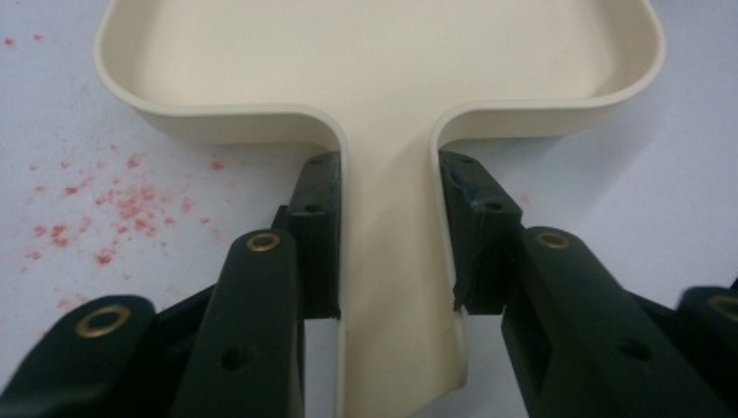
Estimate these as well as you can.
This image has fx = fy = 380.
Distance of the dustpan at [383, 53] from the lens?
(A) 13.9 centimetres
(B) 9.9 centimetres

A

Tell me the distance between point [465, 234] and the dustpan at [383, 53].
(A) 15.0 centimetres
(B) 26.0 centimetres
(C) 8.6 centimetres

C

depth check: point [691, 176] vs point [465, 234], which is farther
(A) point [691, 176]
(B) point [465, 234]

A

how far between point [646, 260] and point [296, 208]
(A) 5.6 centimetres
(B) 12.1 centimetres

B

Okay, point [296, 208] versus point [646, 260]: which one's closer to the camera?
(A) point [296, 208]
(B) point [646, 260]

A

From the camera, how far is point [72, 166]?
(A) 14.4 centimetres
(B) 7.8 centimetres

A

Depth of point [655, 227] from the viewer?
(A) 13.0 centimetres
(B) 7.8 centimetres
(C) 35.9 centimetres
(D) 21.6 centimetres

A

